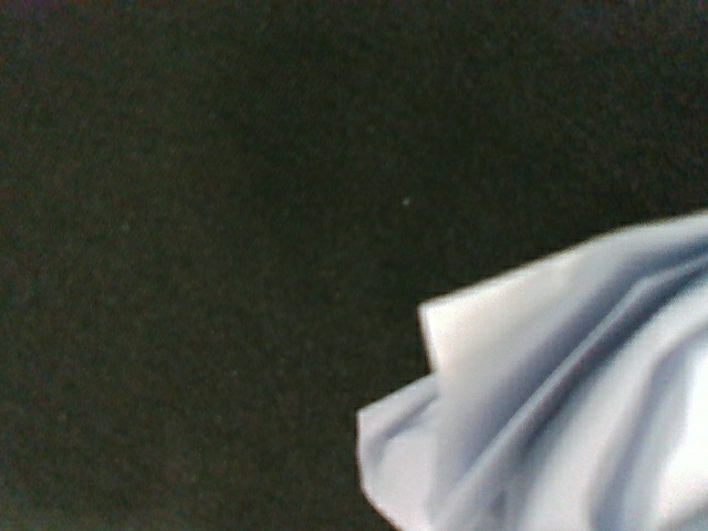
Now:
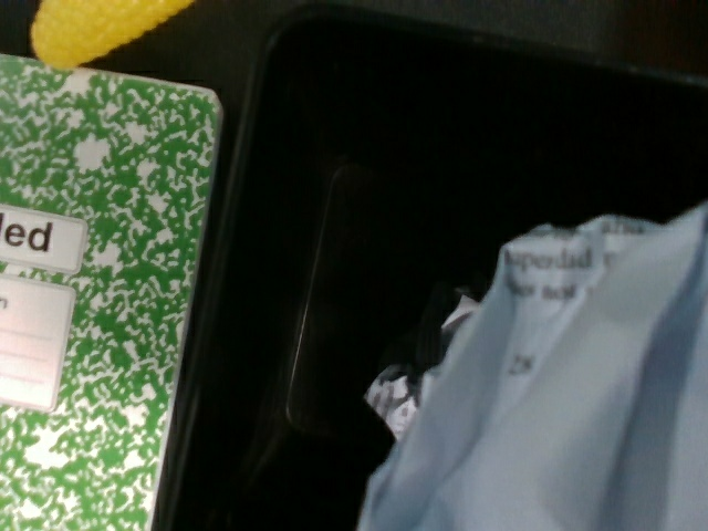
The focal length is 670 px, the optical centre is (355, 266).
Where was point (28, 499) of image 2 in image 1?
out of view
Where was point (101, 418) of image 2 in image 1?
out of view
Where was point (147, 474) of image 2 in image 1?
out of view
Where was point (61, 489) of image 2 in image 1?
out of view
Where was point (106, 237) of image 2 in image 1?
out of view
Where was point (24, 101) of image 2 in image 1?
out of view
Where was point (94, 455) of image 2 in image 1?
out of view
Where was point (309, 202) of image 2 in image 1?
out of view
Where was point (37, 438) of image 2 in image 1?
out of view
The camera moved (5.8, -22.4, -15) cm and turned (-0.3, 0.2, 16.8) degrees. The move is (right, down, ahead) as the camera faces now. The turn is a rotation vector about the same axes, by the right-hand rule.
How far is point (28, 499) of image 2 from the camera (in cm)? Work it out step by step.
In image 1: out of view, so can't triangulate
Depth by eye ~ 22.1 cm
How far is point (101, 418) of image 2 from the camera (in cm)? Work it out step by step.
In image 1: out of view, so can't triangulate
Depth by eye ~ 22.0 cm
